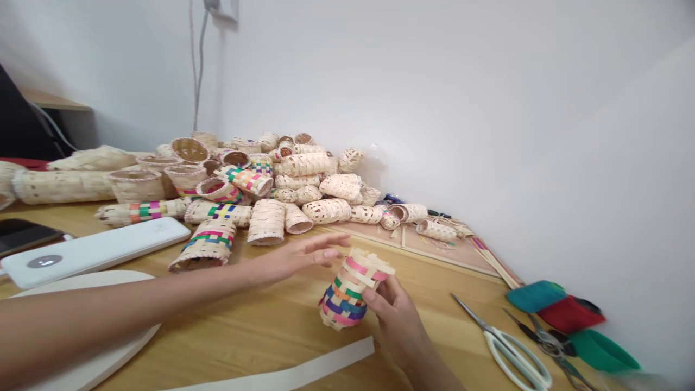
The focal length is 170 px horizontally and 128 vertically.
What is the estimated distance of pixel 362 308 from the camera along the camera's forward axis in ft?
0.701

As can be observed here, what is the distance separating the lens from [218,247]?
26.2cm

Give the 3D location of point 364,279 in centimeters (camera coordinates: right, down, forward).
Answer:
(2.3, 13.4, 20.8)

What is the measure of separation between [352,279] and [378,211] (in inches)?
12.90

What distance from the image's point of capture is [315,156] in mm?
468

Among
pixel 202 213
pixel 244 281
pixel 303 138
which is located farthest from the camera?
pixel 303 138

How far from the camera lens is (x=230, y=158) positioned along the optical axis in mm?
488

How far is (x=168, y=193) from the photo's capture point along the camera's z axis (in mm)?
375

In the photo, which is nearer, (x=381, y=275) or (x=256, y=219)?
(x=381, y=275)

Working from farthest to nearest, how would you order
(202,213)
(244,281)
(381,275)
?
(202,213) → (381,275) → (244,281)

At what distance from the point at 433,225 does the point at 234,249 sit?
55.1 cm

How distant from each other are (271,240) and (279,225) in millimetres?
50

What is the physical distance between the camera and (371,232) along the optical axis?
518 millimetres

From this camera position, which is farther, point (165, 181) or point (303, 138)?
point (303, 138)

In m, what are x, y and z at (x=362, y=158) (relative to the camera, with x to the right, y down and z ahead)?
(0.065, -0.191, 0.657)

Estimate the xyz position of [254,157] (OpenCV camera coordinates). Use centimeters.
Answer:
(-24.1, -13.5, 45.2)

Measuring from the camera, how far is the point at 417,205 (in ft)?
1.970

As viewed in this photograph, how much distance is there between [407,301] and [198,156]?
64.6cm

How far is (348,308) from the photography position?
20.6 centimetres

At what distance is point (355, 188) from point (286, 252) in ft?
1.003

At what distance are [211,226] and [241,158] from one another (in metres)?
0.295

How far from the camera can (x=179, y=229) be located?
298mm

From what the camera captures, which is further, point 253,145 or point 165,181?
point 253,145
